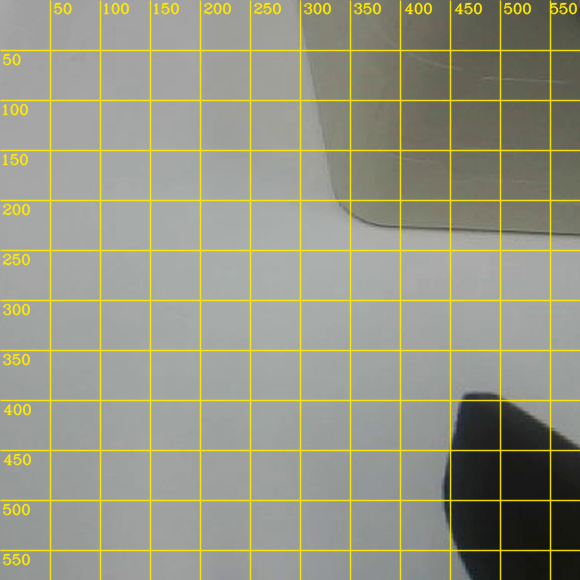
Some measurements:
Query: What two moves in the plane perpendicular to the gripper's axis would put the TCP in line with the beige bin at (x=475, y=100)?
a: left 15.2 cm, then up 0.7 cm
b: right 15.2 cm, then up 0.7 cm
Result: b: right 15.2 cm, then up 0.7 cm
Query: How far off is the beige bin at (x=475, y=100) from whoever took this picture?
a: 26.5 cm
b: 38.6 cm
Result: b: 38.6 cm
